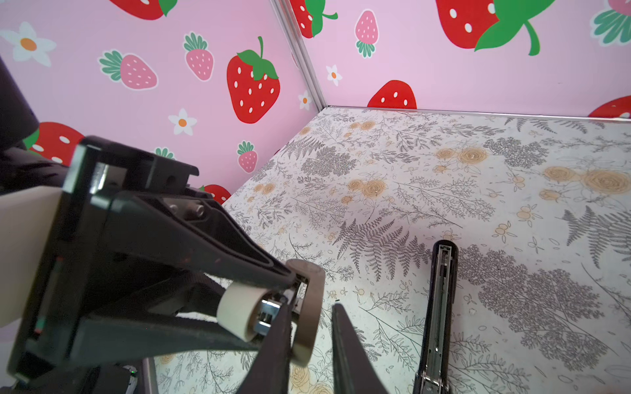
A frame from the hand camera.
How much distance lies between the stapler @ (235, 311) and the table @ (444, 171), point to point? Roughly is fine. Use a full sentence.
Between the stapler @ (235, 311) and the table @ (444, 171), the distance is 16 in.
Estimate depth: the table @ (444, 171). Roughly is fine. Use a full sentence.
Along the camera's viewing axis, the table @ (444, 171) is 15 in out.
Quick one: the stapler @ (235, 311) nearer the lens than pixel (277, 375)? Write 1 for yes and 0 for no.
0
Does pixel (172, 168) lie farther from the camera than pixel (191, 125)? Write 1 for yes and 0 for no.
0
Between pixel (333, 62) and pixel (87, 81), which is at greater depth? Use a full sentence.
Checking pixel (333, 62) against pixel (87, 81), the farther from the camera turns out to be pixel (333, 62).
Tell me the distance from the camera to pixel (455, 207). Roughly is fine. Use a full sentence.
By my estimate, pixel (455, 207) is 13 in from the camera.
How much is the distance from pixel (333, 62) to pixel (191, 125)? Roughly is fine. Use a full sentence.
The distance separating pixel (333, 62) and pixel (191, 125) is roughly 17 in.
Distance from pixel (277, 375) to pixel (455, 207)? Roughly is fine. Use a full sentence.
The 3D distance between pixel (455, 207) and pixel (277, 375) comes to 14 in.
